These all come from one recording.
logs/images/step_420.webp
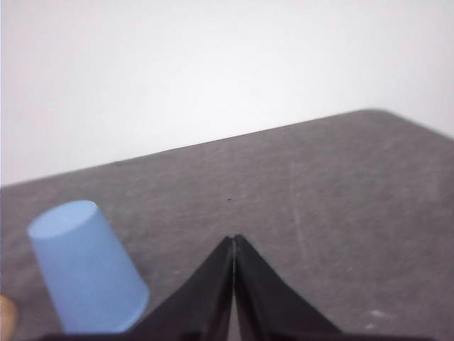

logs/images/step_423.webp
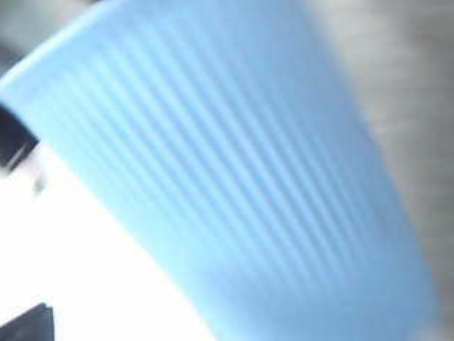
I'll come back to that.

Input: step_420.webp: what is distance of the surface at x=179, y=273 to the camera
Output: About 34.8 cm.
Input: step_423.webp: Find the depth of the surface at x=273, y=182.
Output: About 12.1 cm.
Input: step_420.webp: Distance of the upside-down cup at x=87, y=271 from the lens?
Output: About 27.0 cm.
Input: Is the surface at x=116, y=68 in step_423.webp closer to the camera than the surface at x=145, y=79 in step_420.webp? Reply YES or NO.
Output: YES.
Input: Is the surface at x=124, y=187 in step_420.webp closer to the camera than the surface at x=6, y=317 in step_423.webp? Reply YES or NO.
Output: NO.
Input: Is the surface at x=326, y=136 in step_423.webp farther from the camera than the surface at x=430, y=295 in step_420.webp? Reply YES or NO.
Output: NO.
